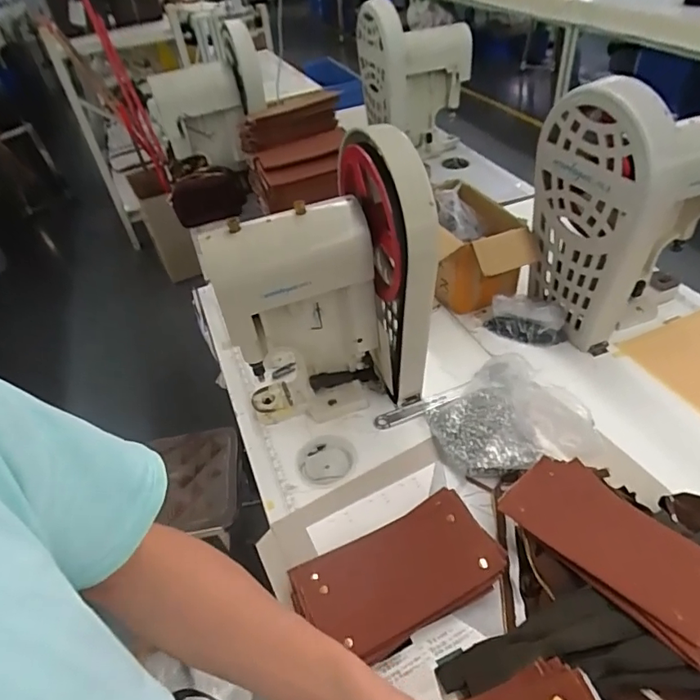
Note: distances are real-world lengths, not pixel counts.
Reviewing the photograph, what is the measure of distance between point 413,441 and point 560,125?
59.4cm

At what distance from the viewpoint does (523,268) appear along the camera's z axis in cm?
102.2

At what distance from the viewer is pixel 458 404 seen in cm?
85.4

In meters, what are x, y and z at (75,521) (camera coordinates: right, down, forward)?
(-0.168, 0.105, 0.309)

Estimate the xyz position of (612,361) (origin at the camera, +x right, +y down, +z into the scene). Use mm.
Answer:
(500, 23, 962)

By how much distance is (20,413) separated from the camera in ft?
0.942

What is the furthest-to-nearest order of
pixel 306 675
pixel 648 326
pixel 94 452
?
pixel 648 326 > pixel 306 675 > pixel 94 452

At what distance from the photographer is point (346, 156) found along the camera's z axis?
79.4 centimetres

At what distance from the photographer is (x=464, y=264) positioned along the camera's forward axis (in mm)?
1059

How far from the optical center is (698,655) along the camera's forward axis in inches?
21.41

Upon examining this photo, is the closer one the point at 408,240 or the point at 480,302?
the point at 408,240

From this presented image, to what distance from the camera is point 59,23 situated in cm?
203.4

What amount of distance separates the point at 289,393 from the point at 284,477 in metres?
0.156

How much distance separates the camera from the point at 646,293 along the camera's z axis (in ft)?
3.410

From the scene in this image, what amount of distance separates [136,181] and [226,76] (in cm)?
114.7

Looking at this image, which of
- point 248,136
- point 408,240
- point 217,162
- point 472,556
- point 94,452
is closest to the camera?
point 94,452

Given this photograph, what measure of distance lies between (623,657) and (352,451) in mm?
465

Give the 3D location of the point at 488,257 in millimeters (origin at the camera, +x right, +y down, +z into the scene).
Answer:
(295, -197, 1076)

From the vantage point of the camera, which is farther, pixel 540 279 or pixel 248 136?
pixel 248 136

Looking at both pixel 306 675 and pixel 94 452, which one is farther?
pixel 306 675

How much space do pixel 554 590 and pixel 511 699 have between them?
0.186 meters

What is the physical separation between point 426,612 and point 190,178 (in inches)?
50.69

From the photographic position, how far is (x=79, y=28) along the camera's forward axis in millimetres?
1998
